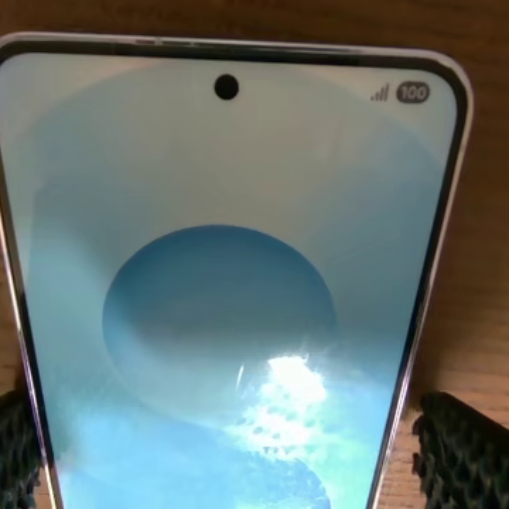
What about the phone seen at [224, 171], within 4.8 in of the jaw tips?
Yep
